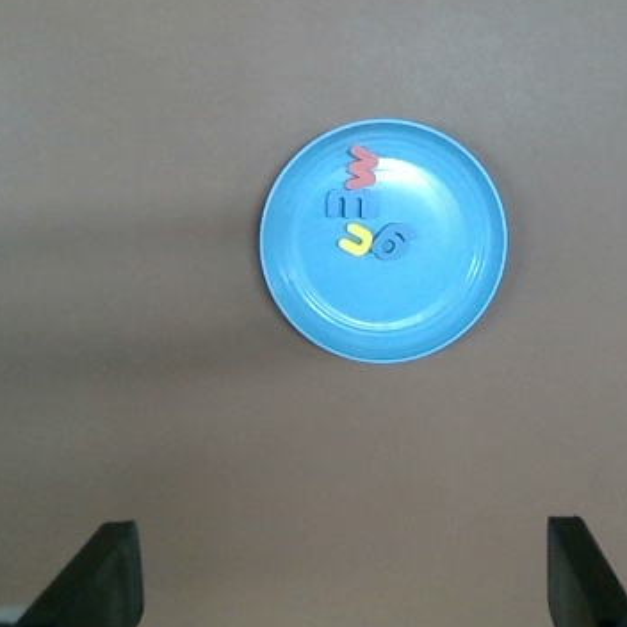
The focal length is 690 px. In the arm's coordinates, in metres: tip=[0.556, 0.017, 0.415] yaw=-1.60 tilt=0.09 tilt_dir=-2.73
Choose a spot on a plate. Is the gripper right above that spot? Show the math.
Plate: pixel (382, 219)
Going straight down, the gripper lands at: (355, 252)
Error right in the picture ≈ 0.023 m
Error up in the picture ≈ 0.027 m
Picture right, in the arm's axes = (cos(yaw), sin(yaw)) = (cos(-1.60), sin(-1.60)) = (-0.029, -1.000)
Picture up, in the arm's axes = (-sin(yaw), cos(yaw)) = (1.000, -0.029)
Move = error right * picture right + error up * picture up = 0.023 * (-0.029, -1.000) + 0.027 * (1.000, -0.029) = (0.026, -0.024) m
New position = tip + move = (0.556, 0.017) + (0.026, -0.024) = (0.582, -0.007) m
Distance to move = sqrt(0.026^2 + (-0.024)^2) = 0.035 m
Lined up (within 0.02 m)? 0.035 >= 0.02, so no
